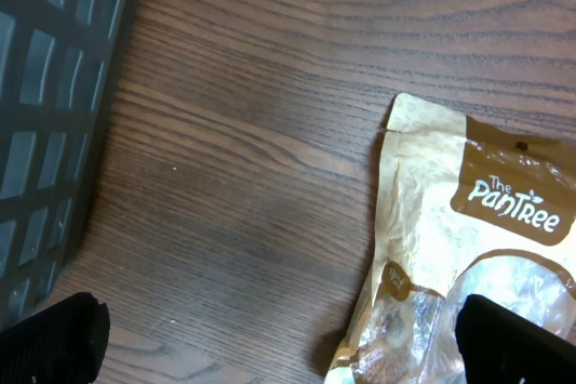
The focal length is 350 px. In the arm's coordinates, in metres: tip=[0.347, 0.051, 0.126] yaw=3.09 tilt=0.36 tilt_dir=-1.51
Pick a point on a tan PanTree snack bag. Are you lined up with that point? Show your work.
Tan PanTree snack bag: at (496, 216)
Going straight down, the gripper lands at: (277, 221)
Gap right in the image ~ 0.124 m
Gap up in the image ~ 0.010 m
Image right, in the arm's axes = (cos(yaw), sin(yaw)) = (cos(3.09), sin(3.09)) = (-0.999, 0.052)
Image up, in the arm's axes = (-sin(yaw), cos(yaw)) = (-0.052, -0.999)
Move = gap right * image right + gap up * image up = 0.124 * (-0.999, 0.052) + 0.010 * (-0.052, -0.999) = (-0.124, -0.004) m
Goal = tip + move = (0.347, 0.051) + (-0.124, -0.004) = (0.223, 0.047) m
Distance to move = sqrt((-0.124)**2 + (-0.004)**2) = 0.124 m
Lined up (within 0.02 m)? 0.124 >= 0.02, so no
